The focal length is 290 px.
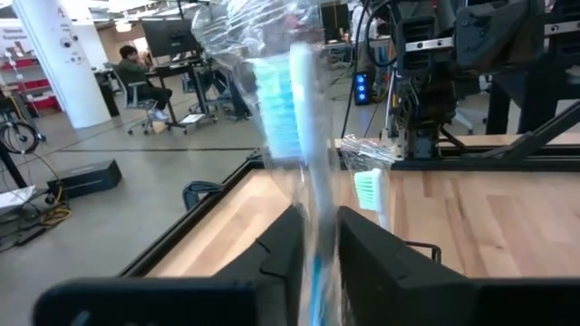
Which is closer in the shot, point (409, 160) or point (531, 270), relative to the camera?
point (531, 270)

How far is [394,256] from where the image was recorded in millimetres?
67

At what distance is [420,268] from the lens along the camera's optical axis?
2.40 inches

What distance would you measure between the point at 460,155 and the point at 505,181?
0.320 feet

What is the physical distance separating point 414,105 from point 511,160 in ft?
0.649

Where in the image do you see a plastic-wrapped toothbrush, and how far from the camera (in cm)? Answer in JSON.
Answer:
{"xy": [290, 100], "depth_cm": 9.7}

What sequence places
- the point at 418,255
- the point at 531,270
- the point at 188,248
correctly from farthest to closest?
the point at 188,248 → the point at 531,270 → the point at 418,255

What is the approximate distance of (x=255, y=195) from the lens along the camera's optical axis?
586mm

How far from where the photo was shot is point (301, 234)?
84mm

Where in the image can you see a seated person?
(137,72)

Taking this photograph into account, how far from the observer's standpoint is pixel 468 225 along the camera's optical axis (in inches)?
15.72

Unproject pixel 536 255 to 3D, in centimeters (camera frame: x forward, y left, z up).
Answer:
(33.3, -27.9, -10.3)

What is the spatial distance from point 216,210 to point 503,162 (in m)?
0.524

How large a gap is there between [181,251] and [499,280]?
0.484m

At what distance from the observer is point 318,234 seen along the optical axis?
0.098m

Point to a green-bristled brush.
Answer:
(367, 189)

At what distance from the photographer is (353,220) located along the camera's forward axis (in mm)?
89

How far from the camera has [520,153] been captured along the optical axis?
50.4cm

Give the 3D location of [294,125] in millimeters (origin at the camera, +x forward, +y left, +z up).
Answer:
(98, -1, 13)

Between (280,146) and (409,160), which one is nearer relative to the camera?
(280,146)
